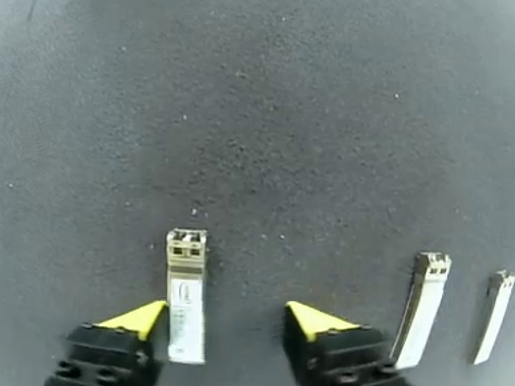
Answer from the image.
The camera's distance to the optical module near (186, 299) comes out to 10 centimeters.
